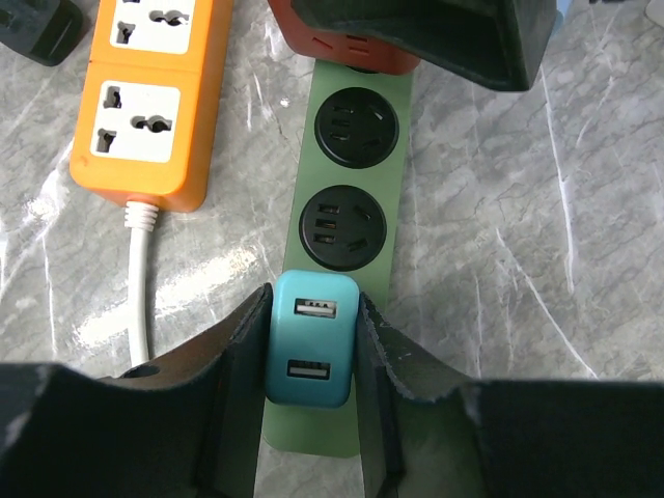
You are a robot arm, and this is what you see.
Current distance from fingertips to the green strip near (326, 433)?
0.061 metres
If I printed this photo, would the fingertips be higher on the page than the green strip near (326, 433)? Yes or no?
yes
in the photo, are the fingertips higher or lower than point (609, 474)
higher
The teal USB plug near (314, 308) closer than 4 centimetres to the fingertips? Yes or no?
yes
